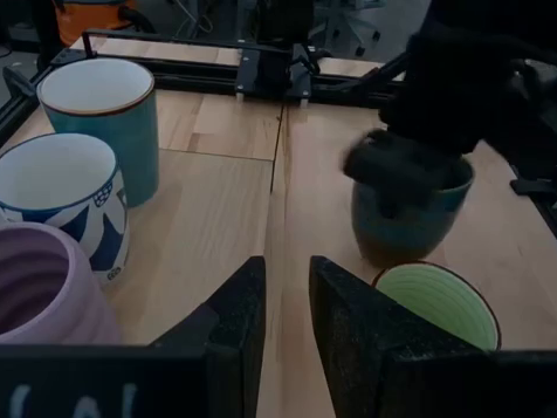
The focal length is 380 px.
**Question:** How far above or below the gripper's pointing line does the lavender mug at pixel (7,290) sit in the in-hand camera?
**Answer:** Down: 0.073 metres.

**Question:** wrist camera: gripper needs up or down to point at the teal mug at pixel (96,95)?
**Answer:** Up.

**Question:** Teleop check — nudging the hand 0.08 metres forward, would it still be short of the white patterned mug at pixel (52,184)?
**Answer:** Yes.

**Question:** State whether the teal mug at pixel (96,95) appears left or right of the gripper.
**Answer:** Left.

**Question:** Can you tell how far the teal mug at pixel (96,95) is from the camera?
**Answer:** 0.304 metres.

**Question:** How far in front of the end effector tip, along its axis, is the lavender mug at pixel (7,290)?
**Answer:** 0.109 metres.

